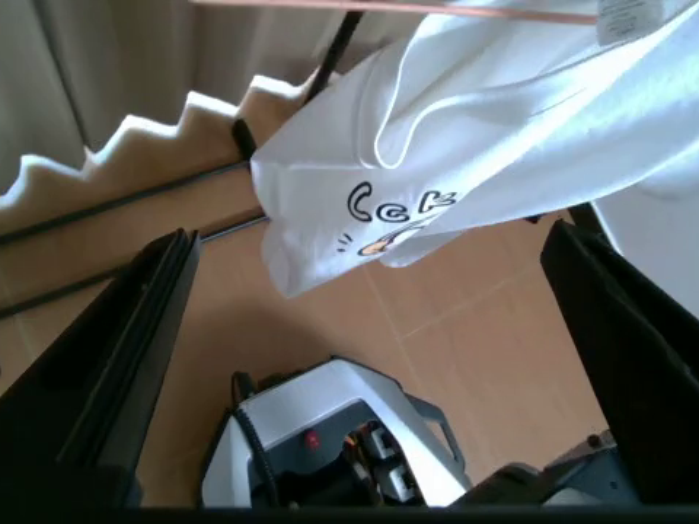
Depth of the spot at pixel (42, 322) from the viewer in m?
=> 1.054
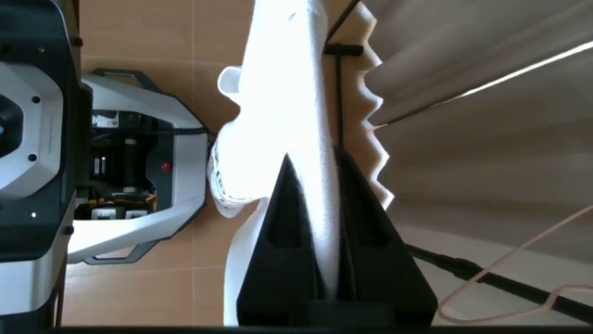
Depth of the spot at pixel (193, 84) from the viewer in m?
=> 1.208
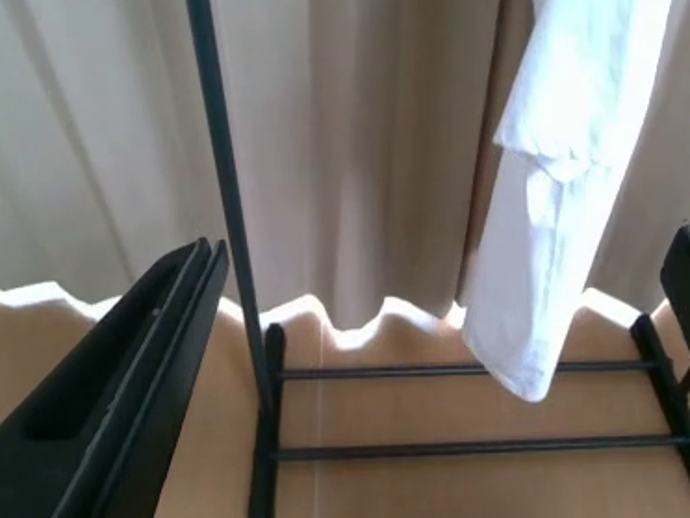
Depth of the spot at pixel (97, 307) from the viewer in m?
=> 1.304
